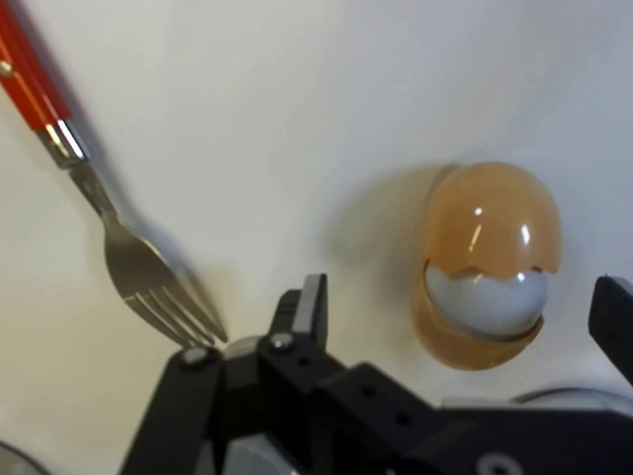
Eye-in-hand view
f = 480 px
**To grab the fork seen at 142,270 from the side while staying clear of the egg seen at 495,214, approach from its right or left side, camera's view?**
left

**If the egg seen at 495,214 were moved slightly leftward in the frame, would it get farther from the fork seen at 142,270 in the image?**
no

